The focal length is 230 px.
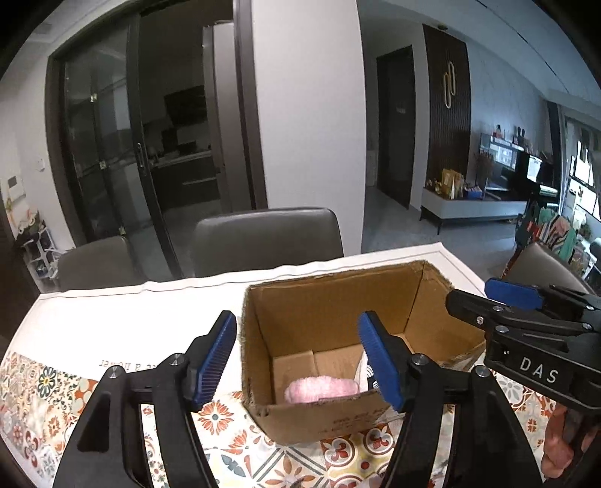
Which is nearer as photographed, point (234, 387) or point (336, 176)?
point (234, 387)

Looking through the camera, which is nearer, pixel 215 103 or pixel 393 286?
pixel 393 286

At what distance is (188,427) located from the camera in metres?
0.048

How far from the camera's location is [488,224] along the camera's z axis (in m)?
2.213

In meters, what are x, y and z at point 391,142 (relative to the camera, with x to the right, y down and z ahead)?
(1.263, -1.529, 2.673)

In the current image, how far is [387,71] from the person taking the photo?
217.4 centimetres

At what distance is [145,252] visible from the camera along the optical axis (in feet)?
4.736

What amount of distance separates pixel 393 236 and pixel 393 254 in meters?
1.674

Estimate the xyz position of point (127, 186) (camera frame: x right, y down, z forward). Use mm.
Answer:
(-1120, -455, 1164)

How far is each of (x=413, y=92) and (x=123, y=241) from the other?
284.7 centimetres

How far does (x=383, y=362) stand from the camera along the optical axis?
8.4 cm

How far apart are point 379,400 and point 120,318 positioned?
0.532 meters

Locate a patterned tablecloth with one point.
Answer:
[41, 393]

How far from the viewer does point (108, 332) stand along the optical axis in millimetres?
359

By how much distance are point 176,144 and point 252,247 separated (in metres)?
3.273

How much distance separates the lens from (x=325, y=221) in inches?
21.35

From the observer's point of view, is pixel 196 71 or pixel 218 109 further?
pixel 196 71

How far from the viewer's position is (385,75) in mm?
2239

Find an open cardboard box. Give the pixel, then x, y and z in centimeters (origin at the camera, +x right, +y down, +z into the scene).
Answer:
(319, 300), at (2.7, 5.4, 27.5)
